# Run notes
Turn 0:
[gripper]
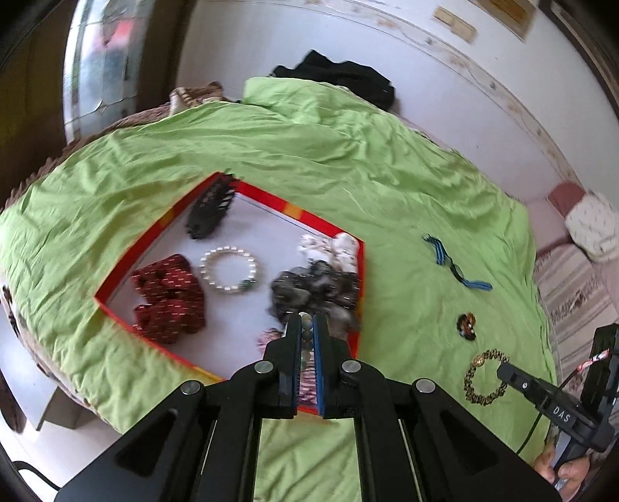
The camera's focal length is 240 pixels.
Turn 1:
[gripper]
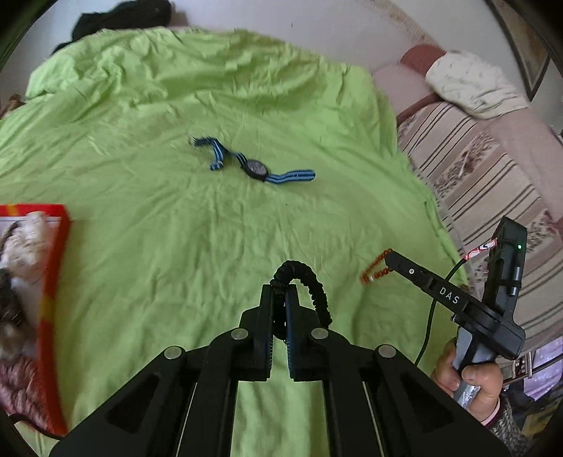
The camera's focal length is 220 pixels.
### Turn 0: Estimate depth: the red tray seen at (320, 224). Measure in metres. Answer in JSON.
{"result_m": 0.365}

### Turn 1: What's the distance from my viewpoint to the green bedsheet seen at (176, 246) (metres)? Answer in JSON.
{"result_m": 0.222}

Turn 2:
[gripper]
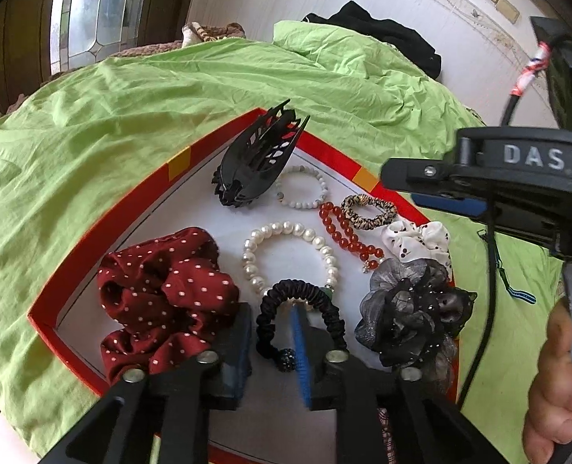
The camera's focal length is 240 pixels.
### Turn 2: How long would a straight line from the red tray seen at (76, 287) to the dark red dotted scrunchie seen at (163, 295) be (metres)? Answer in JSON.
{"result_m": 0.058}

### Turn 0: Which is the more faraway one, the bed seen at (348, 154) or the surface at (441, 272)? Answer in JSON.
{"result": "bed seen at (348, 154)"}

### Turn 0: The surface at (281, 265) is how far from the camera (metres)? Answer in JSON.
{"result_m": 0.302}

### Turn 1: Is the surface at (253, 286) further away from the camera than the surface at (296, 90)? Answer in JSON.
{"result": false}

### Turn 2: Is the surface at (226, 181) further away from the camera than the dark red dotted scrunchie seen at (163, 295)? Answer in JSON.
{"result": true}

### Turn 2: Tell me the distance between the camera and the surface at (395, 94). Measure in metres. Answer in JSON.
{"result_m": 0.449}

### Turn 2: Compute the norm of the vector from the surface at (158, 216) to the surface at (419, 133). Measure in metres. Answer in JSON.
{"result_m": 0.543}

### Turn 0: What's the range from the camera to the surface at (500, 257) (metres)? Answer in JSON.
{"result_m": 0.543}

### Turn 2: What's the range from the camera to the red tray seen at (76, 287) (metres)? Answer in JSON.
{"result_m": 0.092}

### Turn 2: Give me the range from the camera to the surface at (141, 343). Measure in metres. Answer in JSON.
{"result_m": 0.081}

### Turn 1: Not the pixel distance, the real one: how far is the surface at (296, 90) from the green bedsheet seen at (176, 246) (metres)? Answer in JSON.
{"result_m": 0.439}

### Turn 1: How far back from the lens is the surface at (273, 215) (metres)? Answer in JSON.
{"result_m": 0.305}

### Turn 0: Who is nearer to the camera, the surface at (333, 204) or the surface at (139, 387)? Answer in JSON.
{"result": "surface at (139, 387)"}

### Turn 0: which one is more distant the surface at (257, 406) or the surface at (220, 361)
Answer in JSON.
{"result": "surface at (220, 361)"}

